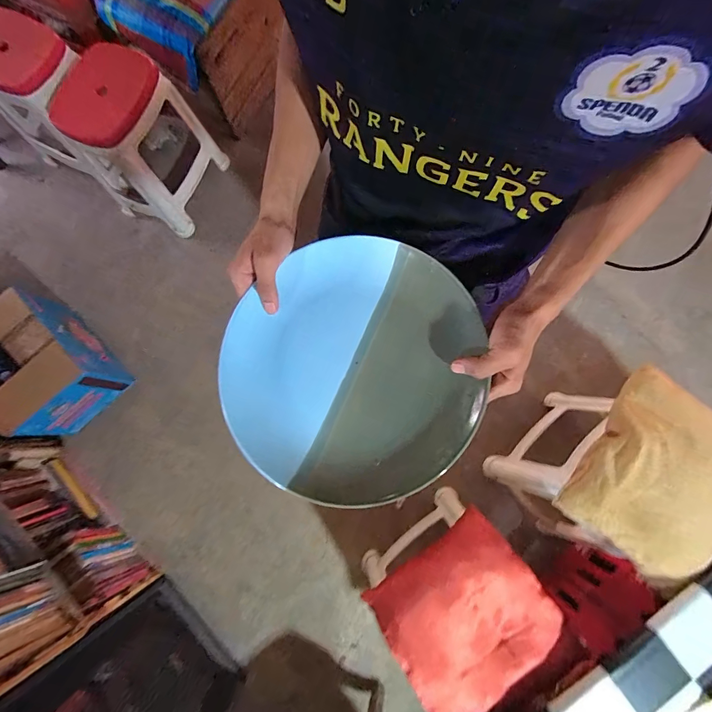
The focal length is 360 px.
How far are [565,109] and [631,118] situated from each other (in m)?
0.039

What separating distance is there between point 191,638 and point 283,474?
1.089m

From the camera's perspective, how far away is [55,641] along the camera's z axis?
0.763 metres

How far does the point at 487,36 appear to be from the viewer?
19.5cm

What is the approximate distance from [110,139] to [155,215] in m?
0.338

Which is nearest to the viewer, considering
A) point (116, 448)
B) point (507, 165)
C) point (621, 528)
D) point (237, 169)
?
point (507, 165)

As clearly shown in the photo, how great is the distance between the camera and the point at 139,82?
1.113 metres

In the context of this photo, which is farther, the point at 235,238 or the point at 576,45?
the point at 235,238

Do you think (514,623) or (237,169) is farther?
(237,169)

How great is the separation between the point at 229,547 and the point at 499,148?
4.414 ft

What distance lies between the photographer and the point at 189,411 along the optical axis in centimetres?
136.3

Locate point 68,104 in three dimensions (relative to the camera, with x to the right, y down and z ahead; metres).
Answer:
(-0.893, -0.781, 1.109)

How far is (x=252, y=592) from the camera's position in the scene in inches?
46.96

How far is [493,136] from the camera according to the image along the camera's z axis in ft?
0.860

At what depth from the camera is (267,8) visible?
1.362 metres

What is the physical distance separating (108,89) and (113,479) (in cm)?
124.5

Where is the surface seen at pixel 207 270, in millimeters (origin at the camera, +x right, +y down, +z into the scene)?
(-615, -354, 1479)

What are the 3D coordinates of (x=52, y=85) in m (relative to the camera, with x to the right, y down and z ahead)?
(-1.030, -0.917, 1.211)

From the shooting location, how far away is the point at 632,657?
67.4 cm

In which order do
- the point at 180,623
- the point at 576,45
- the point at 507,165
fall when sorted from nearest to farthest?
1. the point at 576,45
2. the point at 507,165
3. the point at 180,623

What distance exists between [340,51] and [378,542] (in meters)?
1.275

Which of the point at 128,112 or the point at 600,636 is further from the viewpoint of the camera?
the point at 128,112

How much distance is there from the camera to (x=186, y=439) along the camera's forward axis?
4.369 feet
